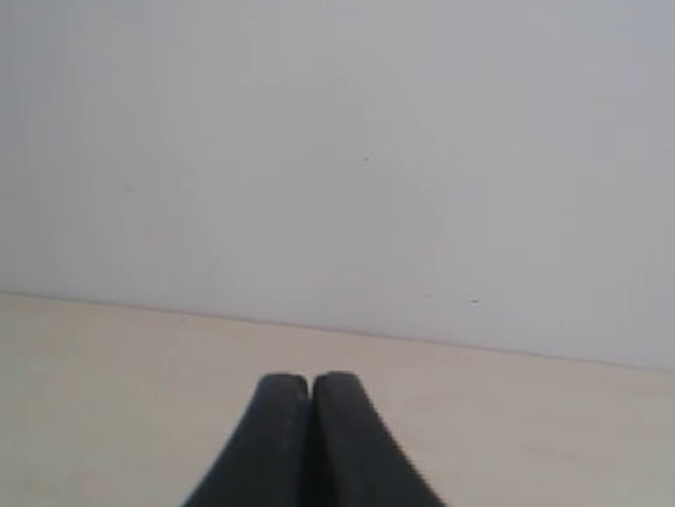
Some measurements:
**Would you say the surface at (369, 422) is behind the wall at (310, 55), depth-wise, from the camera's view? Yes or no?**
No

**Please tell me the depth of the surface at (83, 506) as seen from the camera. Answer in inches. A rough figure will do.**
21

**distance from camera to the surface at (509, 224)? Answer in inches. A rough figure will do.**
26

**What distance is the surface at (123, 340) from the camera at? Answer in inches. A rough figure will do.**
29

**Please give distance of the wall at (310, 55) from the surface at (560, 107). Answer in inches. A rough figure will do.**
8

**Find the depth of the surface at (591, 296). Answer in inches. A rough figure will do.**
26

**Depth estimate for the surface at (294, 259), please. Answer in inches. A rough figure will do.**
29

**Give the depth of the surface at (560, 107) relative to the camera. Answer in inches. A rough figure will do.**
25

